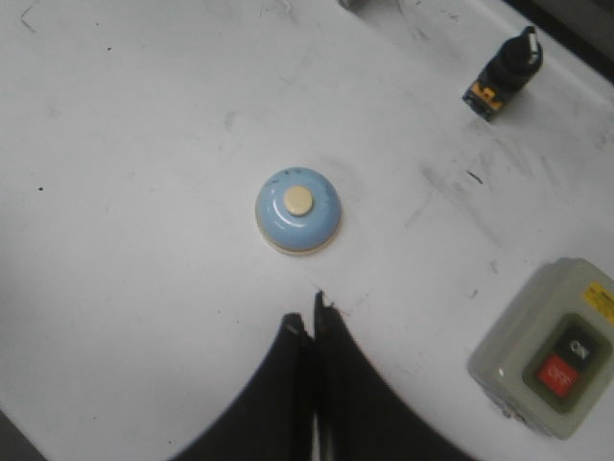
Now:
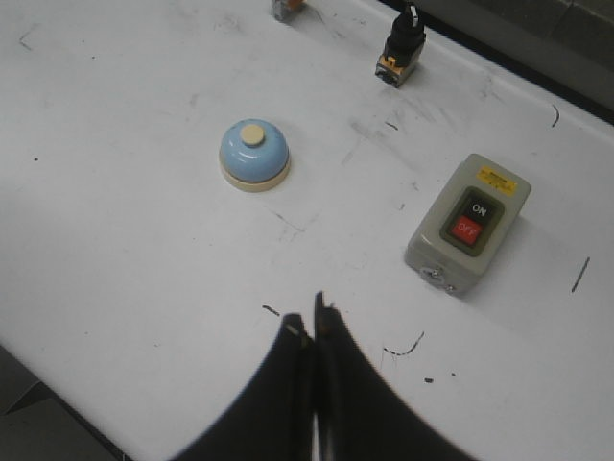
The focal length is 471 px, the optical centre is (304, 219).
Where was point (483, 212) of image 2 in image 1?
[583, 354]
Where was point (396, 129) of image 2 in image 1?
[480, 182]
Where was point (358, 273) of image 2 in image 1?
[408, 377]
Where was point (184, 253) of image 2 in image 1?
[205, 330]
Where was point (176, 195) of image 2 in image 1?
[199, 253]
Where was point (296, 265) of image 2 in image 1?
hidden
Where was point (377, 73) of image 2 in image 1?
[465, 98]
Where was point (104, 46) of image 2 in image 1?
[121, 33]
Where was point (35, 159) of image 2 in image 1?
[37, 190]
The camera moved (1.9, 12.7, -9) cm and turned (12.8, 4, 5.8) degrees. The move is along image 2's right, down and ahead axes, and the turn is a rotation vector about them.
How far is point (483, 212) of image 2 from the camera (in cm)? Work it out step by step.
In image 1: (583, 354)
Lens distortion: small
With the camera's turn undone = (583, 354) rotated by (-12.8, -4, -5.8) degrees = (580, 439)
Disparity in y = 439 - 212 = 227 px
Pixels from centre = 439 - 219 = 220 px
Depth = (focal length * move down - pixels from centre * move ahead) / disparity = (471 * 12.7 - 220 * (-9)) / 227 = (5981.7 - (-1980)) / 227 = 7961.7 / 227 = 35.1 cm
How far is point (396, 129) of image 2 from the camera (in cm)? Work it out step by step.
In image 1: (480, 182)
Lens distortion: small
With the camera's turn undone = (480, 182) rotated by (-12.8, -4, -5.8) degrees = (445, 272)
Disparity in y = 272 - 129 = 143 px
Pixels from centre = 272 - 219 = 53 px
Depth = (focal length * move down - pixels from centre * move ahead) / disparity = (471 * 12.7 - 53 * (-9)) / 143 = (5981.7 - (-477)) / 143 = 6458.7 / 143 = 45.2 cm
